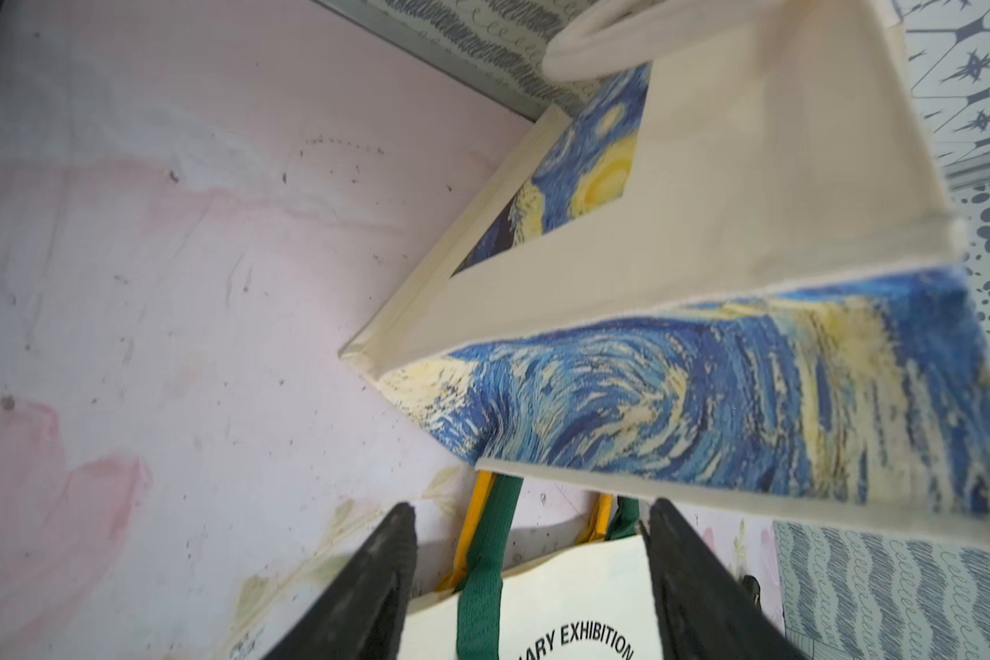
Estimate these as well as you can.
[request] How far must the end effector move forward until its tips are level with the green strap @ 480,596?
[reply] 0.097 m
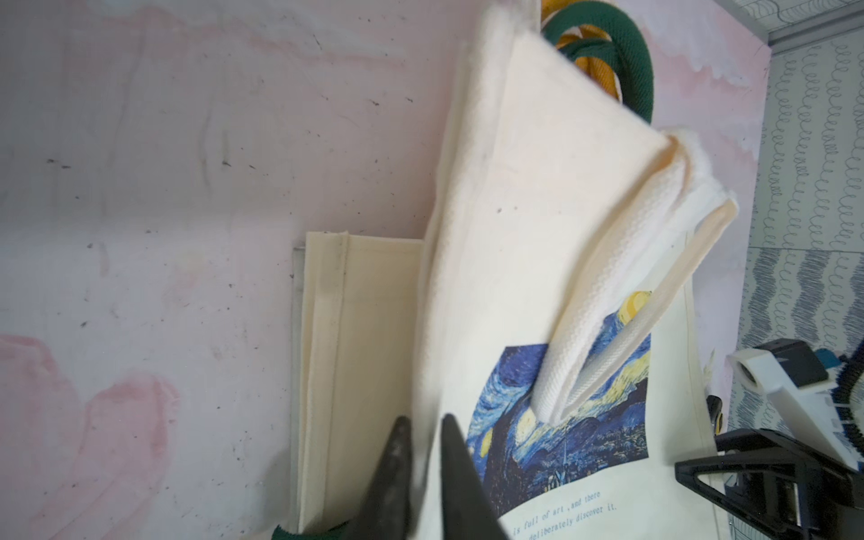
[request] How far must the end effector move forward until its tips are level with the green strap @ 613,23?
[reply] 0.172 m
